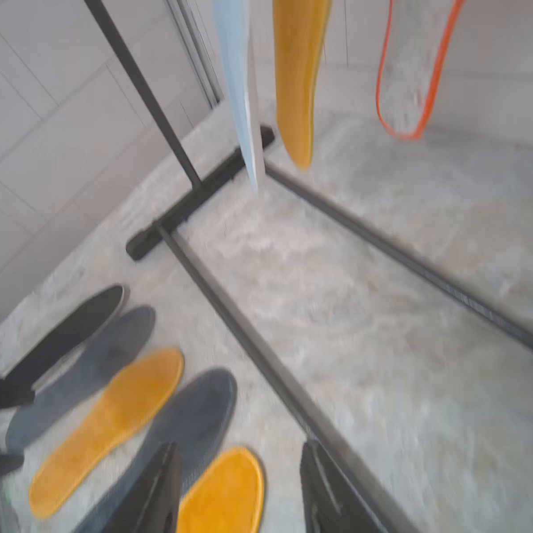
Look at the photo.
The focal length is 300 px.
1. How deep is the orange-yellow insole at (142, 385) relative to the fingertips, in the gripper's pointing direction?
8.9 inches
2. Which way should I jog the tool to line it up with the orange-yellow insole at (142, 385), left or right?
left
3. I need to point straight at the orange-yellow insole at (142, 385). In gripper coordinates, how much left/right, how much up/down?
4.9 inches left / 7.7 inches down
